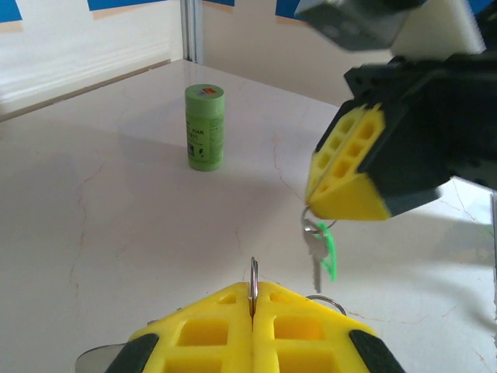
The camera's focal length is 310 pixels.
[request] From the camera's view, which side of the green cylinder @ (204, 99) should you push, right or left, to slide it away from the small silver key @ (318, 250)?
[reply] Right.
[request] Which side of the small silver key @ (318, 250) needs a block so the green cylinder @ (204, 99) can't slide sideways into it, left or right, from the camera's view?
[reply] Left.
